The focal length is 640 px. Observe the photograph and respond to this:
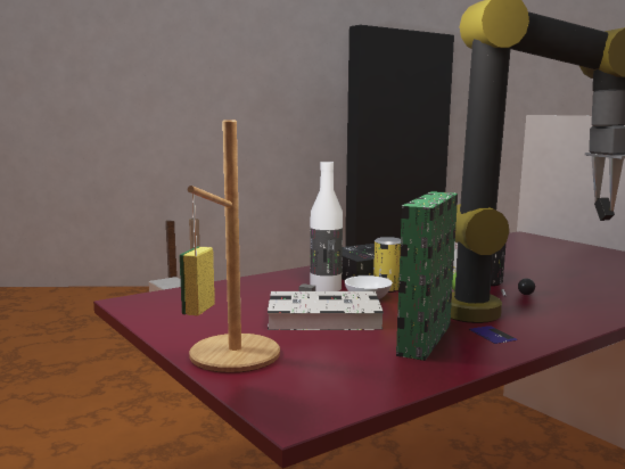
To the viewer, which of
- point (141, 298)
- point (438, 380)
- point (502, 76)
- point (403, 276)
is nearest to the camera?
point (438, 380)

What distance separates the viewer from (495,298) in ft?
4.386

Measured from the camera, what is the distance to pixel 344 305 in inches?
50.70

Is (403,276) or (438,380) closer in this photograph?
(438,380)

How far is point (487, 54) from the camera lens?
1212 millimetres

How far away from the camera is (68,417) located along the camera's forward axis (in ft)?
7.352

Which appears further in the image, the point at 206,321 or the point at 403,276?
the point at 206,321

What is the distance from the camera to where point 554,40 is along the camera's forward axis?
123.0 cm

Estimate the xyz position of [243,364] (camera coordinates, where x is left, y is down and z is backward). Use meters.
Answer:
(0.113, 0.214, -1.039)

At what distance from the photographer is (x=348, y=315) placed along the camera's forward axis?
124.2 centimetres

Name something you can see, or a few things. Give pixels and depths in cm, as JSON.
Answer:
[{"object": "book", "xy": [325, 311], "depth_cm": 125.1}, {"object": "sponge", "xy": [197, 280], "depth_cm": 94.2}, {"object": "bowl", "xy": [369, 282], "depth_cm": 149.4}, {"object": "box", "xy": [426, 273], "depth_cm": 106.3}]

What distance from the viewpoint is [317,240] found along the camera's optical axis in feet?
4.872

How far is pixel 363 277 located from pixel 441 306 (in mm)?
345

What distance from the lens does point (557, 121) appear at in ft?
6.943

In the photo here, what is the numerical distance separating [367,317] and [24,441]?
4.707 feet

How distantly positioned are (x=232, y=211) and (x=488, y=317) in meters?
0.580

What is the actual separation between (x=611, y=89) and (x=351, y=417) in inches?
34.04

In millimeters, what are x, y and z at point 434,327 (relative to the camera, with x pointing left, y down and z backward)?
(-219, 167, -1135)
